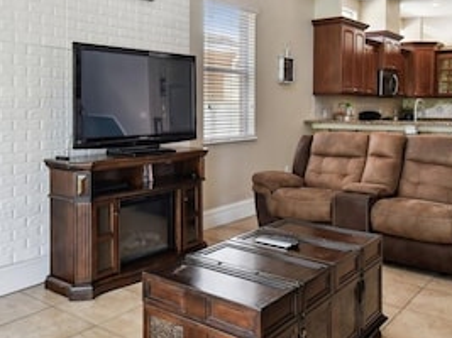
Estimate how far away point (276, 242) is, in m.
2.506
